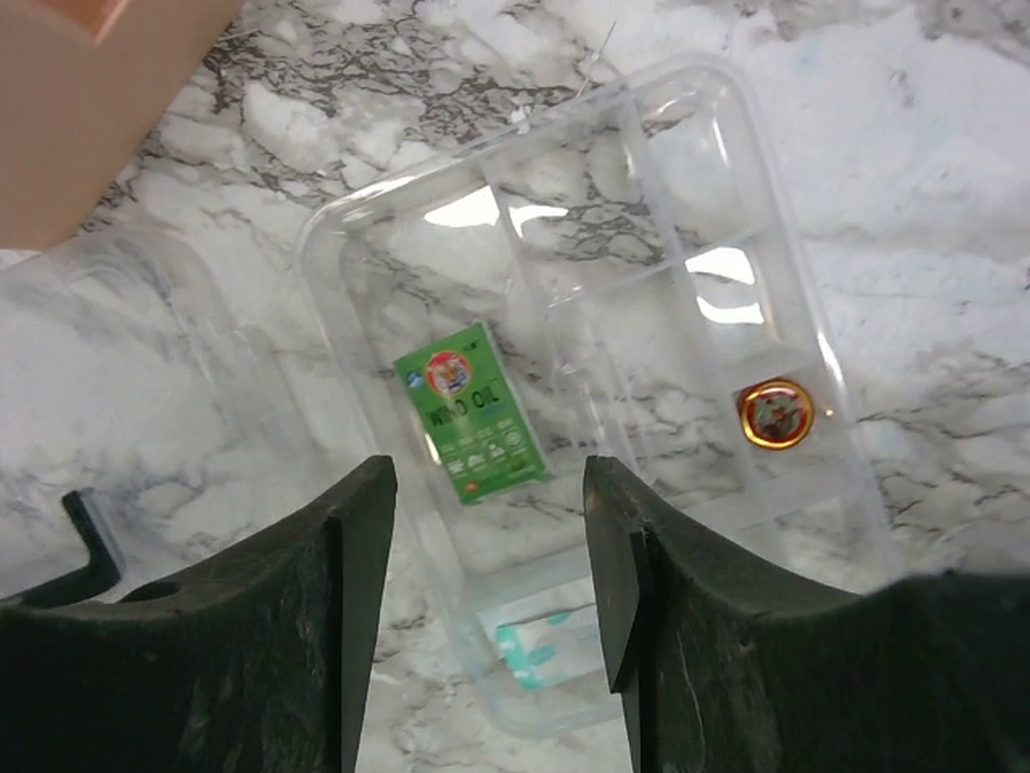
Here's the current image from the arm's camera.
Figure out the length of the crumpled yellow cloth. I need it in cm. crumpled yellow cloth not visible
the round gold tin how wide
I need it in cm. 2.6
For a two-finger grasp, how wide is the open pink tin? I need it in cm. can't see any open pink tin
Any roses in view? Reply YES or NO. NO
